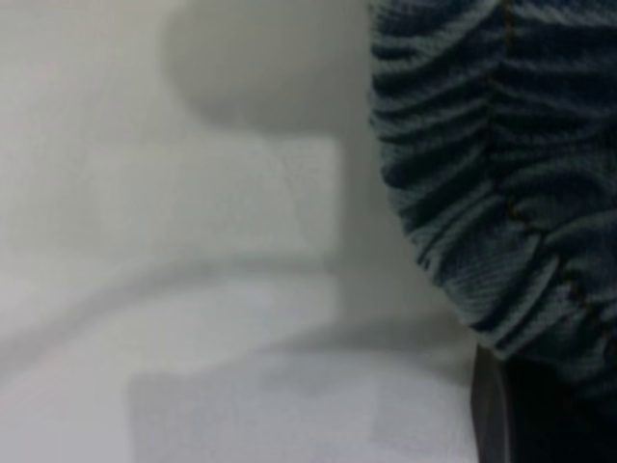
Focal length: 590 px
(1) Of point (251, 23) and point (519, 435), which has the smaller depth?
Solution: That's point (519, 435).
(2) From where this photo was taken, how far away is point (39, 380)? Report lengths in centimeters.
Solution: Maybe 21.2 centimetres.
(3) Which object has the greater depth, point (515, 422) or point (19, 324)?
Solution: It would be point (19, 324).
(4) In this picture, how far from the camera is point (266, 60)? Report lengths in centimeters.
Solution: Looks like 20.5 centimetres.
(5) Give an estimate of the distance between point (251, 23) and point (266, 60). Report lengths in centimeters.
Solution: It's about 1.3 centimetres.
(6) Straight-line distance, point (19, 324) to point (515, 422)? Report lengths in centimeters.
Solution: Straight line: 17.8 centimetres.
